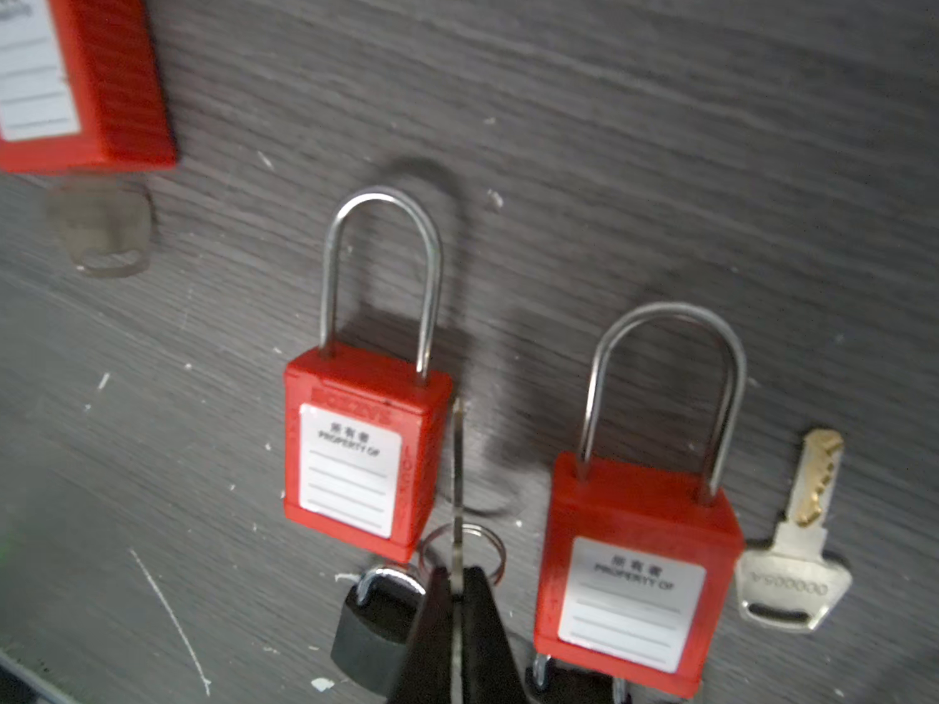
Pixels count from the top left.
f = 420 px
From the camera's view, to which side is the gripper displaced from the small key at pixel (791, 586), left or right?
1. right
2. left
2.
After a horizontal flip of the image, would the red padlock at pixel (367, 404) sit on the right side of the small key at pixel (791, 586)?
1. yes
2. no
1.
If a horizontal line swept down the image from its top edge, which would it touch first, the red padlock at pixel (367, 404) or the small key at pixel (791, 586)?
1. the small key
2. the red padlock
2.
